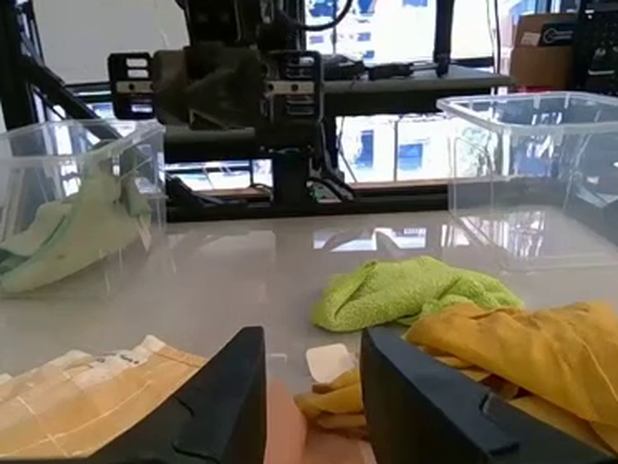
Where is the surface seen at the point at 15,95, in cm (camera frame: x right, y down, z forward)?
(-37.3, -17.4, 66.4)

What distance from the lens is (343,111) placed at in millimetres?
1130

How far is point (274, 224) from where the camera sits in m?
0.74

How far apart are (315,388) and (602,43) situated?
8.094ft

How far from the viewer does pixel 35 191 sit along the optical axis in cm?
47.5

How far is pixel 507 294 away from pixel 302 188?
14.68 inches

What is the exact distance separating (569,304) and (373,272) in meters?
0.18

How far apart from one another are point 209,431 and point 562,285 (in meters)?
0.53

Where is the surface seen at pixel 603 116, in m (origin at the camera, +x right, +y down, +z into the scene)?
(0.326, -0.127, 0.628)

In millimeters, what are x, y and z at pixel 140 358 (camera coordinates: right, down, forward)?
(-118, 89, 364)

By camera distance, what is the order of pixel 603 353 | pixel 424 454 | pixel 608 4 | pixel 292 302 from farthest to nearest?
pixel 608 4
pixel 292 302
pixel 603 353
pixel 424 454

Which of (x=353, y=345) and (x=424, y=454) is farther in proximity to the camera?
(x=353, y=345)

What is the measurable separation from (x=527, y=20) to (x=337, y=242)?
2165mm

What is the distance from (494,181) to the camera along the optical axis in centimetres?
53.8

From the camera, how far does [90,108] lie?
28.04 inches

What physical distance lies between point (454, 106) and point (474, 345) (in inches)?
16.48

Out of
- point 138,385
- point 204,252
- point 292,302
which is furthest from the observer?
point 204,252

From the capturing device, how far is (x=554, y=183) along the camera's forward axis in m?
0.53

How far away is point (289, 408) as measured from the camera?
13.00 inches

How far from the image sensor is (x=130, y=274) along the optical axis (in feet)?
1.88

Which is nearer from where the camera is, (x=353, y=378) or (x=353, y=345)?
(x=353, y=378)

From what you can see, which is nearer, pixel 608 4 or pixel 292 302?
pixel 292 302

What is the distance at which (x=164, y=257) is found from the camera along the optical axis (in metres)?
0.63
